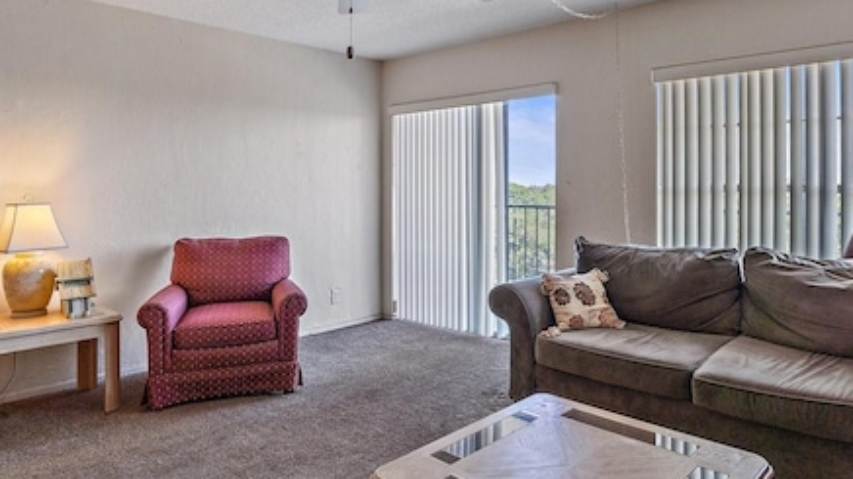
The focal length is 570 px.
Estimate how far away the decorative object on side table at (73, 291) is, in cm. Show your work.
Endpoints: (73, 260), (80, 318)
Real size ≈ 33.3 cm
Apparent size = √((80 - 73)² + (318 - 260)²) = 58 px
Distance from the camera = focal length · real size / apparent size = 570 · 33.3 / 58 = 327.3 cm
